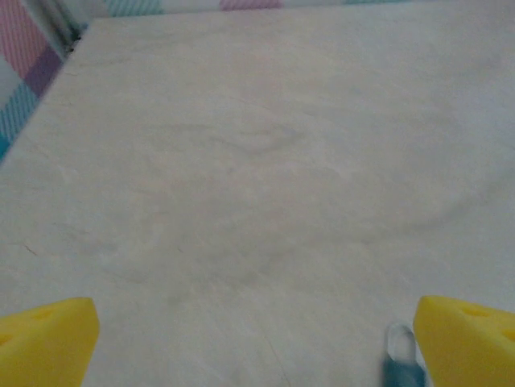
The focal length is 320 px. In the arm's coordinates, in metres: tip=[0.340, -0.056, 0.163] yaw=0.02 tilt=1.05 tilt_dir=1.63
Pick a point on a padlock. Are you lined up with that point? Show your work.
Padlock: pixel (405, 372)
Going straight down, the gripper lands at: (271, 367)
Gap right in the image ≈ 0.084 m
Gap up in the image ≈ -0.006 m
Image right, in the arm's axes = (cos(yaw), sin(yaw)) = (cos(0.02), sin(0.02)) = (1.000, 0.020)
Image up, in the arm's axes = (-sin(yaw), cos(yaw)) = (-0.020, 1.000)
Move = gap right × image right + gap up × image up = 0.084 × (1.000, 0.020) + (-0.006) × (-0.020, 1.000) = (0.084, -0.004) m
Target = tip + move = (0.340, -0.056) + (0.084, -0.004) = (0.424, -0.060) m
Length of the move = √(0.084² + (-0.004)²) = 0.084 m
Lined up (within 0.02 m)? 0.084 ≥ 0.02, so no
